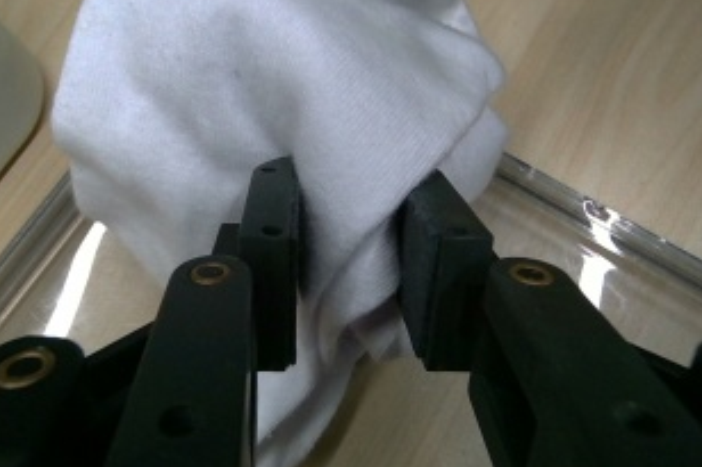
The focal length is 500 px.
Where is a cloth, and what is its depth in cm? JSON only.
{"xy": [274, 42], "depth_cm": 8.2}
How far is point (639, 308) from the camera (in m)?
0.14
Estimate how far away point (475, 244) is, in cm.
7.1
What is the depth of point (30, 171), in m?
0.16
